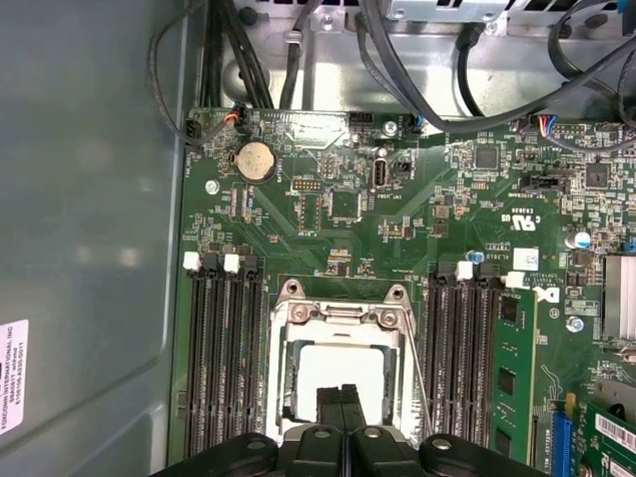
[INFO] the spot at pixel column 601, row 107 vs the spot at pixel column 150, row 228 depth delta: 34mm.
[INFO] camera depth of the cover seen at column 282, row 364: 204mm.
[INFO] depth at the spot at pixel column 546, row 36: 228mm.
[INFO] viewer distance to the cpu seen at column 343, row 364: 201mm.
